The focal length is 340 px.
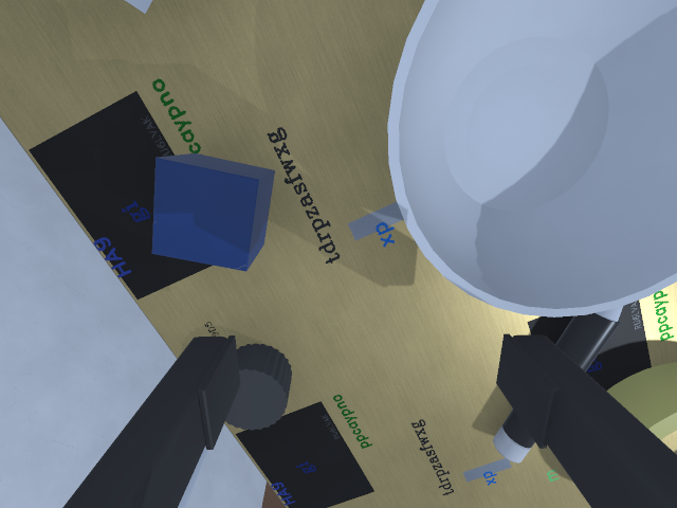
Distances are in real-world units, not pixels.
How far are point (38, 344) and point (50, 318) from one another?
40 mm

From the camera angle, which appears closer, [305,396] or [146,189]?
[146,189]

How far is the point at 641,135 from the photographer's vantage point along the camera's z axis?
0.12 metres

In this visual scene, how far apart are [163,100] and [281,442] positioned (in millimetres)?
171

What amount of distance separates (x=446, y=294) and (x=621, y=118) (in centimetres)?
9.2

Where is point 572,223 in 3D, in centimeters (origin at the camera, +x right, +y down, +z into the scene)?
(9.1, -1.2, 13.1)

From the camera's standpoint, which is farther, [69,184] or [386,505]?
[386,505]

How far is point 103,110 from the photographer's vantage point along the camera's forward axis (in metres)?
0.13

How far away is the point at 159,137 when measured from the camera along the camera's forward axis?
13.0 cm

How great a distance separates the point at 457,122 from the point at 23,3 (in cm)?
15.7

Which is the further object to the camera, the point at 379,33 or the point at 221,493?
the point at 221,493

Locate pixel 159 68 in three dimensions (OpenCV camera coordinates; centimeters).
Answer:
(-6.5, -6.7, 12.3)

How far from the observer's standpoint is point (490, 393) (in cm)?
17.2

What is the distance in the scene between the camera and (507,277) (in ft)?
0.39

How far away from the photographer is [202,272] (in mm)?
149

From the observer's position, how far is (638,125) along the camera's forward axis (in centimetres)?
12.2

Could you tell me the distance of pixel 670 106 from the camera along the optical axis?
11.5cm
